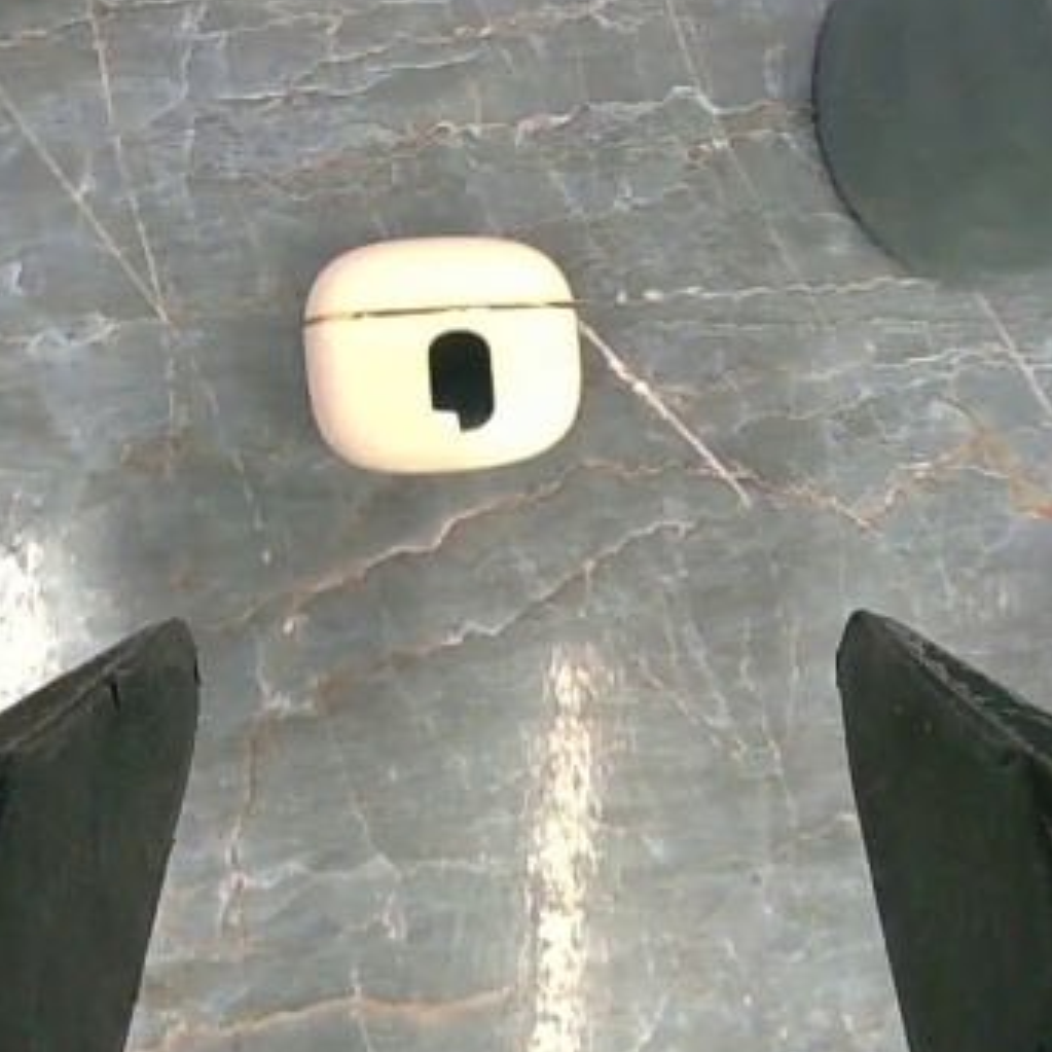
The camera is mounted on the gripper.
**Question:** What's the cream egg-shaped charging case's width? Measure in cm. Round it. Return JSON.
**Answer:** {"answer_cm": 5}

